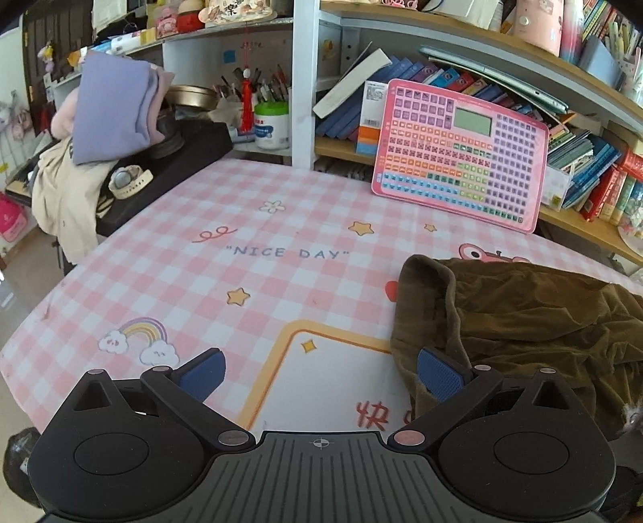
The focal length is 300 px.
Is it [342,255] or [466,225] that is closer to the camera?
[342,255]

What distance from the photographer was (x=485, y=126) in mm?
413

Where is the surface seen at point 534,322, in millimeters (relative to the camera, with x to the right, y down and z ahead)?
(232, 48, 268)

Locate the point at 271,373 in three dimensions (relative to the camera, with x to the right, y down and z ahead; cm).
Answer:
(-4.5, 8.2, 24.9)

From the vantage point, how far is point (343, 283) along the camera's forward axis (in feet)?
1.095

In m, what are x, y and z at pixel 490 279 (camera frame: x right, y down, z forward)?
(0.200, 0.001, 0.321)

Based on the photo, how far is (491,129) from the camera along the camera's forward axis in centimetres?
41.2

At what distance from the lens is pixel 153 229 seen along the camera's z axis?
0.395 metres

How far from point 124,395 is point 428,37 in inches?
25.54

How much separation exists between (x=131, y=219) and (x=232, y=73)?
0.536 m

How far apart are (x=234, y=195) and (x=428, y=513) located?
492 millimetres

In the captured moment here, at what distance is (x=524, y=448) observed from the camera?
0.047 meters

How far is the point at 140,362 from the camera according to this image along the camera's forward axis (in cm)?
24.1

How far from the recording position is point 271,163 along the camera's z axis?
0.604 metres

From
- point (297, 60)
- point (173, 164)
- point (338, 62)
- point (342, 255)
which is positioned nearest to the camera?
point (342, 255)

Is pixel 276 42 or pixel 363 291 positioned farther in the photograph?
pixel 276 42

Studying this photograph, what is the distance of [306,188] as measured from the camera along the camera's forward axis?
0.493 meters

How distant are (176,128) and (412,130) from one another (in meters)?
0.438

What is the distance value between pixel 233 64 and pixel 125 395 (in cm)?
94.2

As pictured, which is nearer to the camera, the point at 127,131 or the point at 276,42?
the point at 127,131

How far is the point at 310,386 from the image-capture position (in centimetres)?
24.2

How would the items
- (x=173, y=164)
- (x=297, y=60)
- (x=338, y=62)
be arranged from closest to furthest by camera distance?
(x=297, y=60), (x=173, y=164), (x=338, y=62)

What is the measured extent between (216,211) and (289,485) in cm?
44.0
